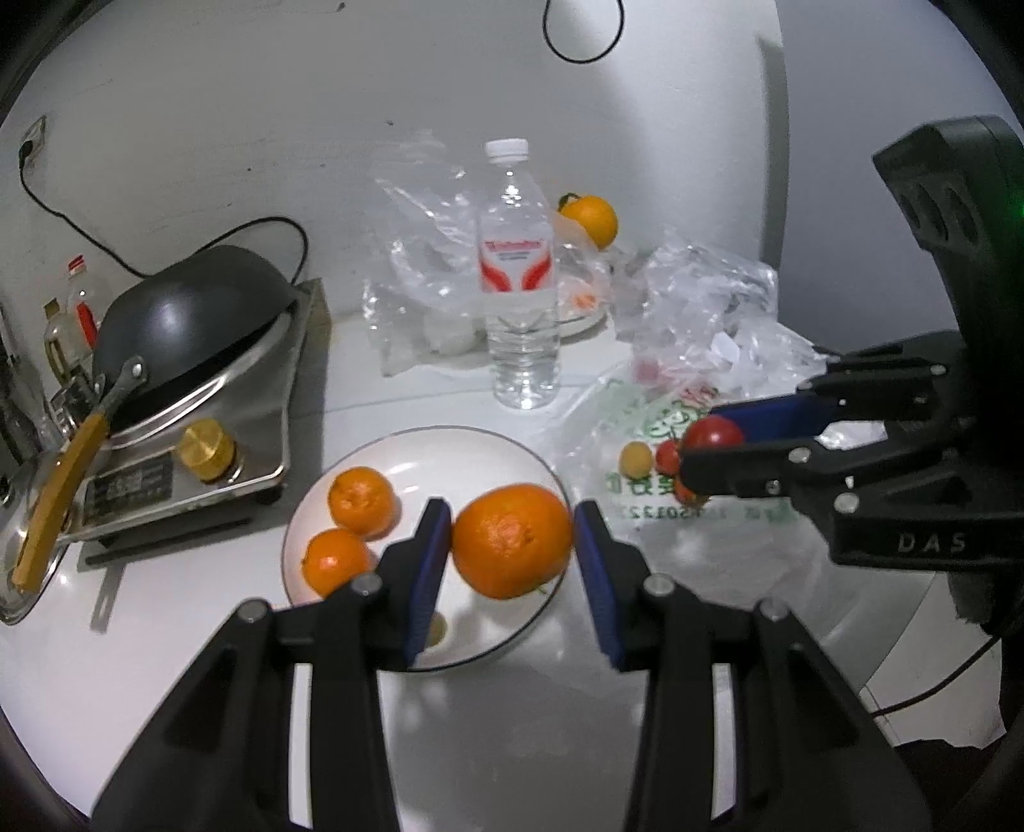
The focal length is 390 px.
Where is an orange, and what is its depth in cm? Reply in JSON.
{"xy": [513, 536], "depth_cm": 10.9}
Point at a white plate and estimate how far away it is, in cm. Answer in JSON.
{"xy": [453, 463], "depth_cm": 27.8}
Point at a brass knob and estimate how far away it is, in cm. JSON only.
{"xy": [204, 448], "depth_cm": 19.2}
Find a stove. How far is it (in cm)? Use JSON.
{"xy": [257, 374], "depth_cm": 28.5}
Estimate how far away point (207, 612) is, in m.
0.189
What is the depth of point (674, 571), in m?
0.207
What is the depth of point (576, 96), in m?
0.492
